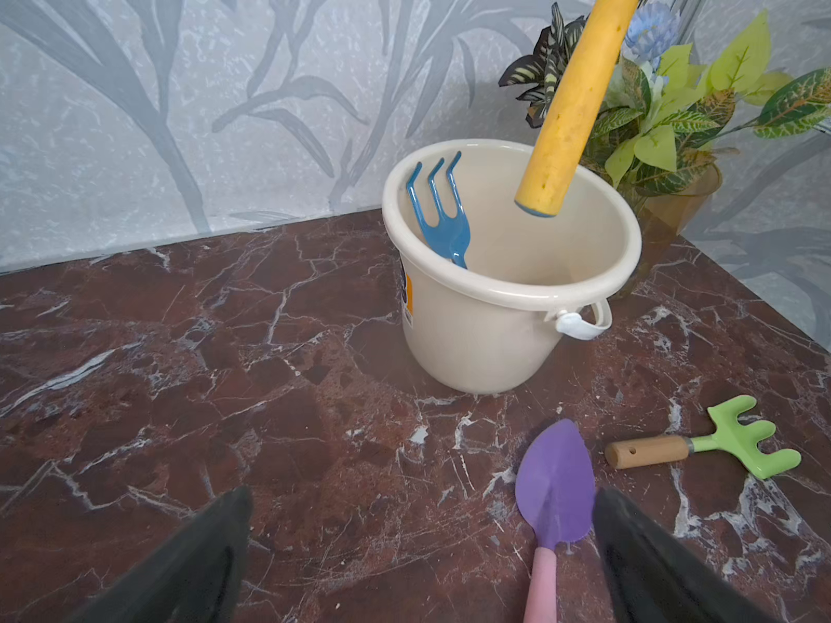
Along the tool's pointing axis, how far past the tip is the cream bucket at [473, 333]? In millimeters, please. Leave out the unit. 187
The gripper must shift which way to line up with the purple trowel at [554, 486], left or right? right
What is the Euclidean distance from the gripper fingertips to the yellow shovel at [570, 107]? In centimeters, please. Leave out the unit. 19.2
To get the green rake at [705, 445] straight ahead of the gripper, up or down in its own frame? down
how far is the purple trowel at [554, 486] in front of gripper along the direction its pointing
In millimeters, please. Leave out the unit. 162
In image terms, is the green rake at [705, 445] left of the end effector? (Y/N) N
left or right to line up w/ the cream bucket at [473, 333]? right
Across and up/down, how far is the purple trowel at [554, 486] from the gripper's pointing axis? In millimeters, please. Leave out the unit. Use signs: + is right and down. (129, 202)
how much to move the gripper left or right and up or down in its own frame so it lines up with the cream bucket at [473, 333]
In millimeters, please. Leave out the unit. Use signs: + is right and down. (46, 59)
